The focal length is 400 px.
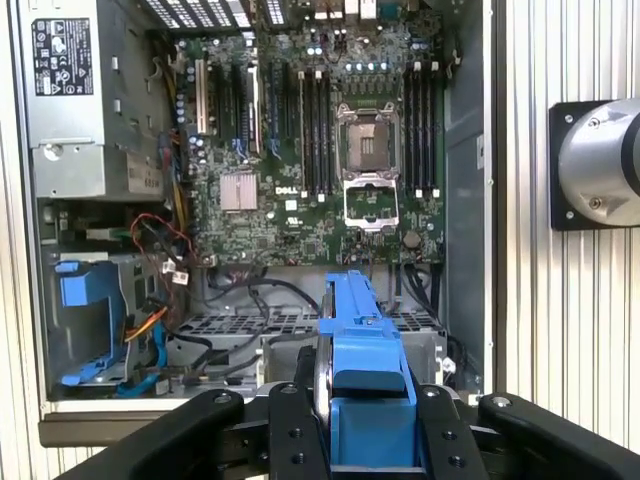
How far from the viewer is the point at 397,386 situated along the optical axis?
103mm

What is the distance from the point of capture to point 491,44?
1.125 feet

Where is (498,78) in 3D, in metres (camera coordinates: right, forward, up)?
(0.156, 0.342, 0.145)

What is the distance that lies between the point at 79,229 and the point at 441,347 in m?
0.37

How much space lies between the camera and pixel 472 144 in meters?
0.40

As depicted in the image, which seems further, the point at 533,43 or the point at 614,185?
the point at 533,43

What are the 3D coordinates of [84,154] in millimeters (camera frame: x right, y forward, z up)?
(-207, 346, 80)

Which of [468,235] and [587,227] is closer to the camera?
[468,235]

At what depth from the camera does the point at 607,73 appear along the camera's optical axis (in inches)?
19.73

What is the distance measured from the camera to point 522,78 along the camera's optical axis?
1.663 feet

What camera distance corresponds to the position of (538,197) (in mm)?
517

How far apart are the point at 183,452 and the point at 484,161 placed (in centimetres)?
35.3

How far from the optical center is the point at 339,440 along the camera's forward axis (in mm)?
101

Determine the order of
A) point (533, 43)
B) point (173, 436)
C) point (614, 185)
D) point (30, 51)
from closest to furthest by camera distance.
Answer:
point (173, 436) < point (30, 51) < point (614, 185) < point (533, 43)

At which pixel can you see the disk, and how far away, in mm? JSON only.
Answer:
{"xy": [365, 350], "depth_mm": 110}

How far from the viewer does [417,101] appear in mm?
487

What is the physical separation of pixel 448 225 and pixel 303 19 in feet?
1.00

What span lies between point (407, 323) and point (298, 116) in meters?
0.28
